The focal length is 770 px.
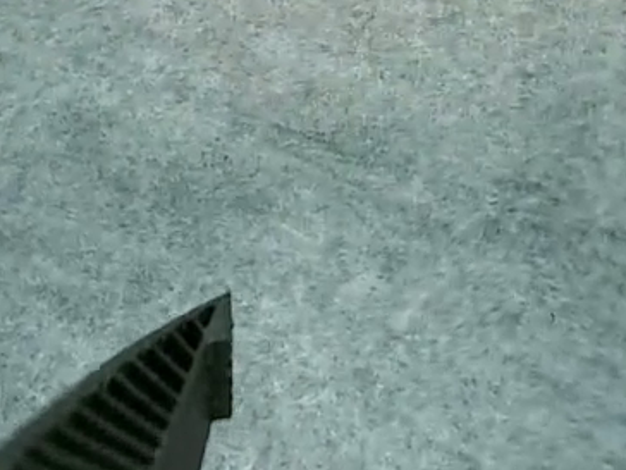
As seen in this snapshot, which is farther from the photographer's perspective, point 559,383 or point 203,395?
point 559,383

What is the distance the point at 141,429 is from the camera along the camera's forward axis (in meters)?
0.100

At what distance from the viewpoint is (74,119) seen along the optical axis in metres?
0.240

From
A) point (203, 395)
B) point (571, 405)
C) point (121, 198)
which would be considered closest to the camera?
point (203, 395)

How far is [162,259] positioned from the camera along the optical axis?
0.226 meters

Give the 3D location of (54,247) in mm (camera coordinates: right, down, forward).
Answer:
(-77, 4, 227)

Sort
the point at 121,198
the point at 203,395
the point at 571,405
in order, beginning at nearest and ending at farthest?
the point at 203,395
the point at 571,405
the point at 121,198

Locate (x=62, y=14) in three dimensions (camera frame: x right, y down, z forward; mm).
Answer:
(-83, -73, 252)

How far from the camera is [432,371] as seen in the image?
0.702 ft

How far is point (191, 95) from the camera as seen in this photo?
0.242m

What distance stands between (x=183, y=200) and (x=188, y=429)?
128 millimetres

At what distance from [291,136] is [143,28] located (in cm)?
6.3

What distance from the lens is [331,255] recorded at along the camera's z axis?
22.5cm

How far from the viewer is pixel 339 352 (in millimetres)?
216

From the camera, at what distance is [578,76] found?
0.787 feet

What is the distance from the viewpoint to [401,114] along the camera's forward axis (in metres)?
0.237

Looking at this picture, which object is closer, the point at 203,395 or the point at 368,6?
the point at 203,395

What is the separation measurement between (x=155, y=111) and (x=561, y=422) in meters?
0.147

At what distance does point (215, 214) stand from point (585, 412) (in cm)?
11.4

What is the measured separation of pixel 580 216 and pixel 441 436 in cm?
7.4

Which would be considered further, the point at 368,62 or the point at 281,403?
the point at 368,62

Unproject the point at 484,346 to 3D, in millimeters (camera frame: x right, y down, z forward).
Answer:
(46, 30, 216)

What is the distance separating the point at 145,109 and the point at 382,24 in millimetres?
80
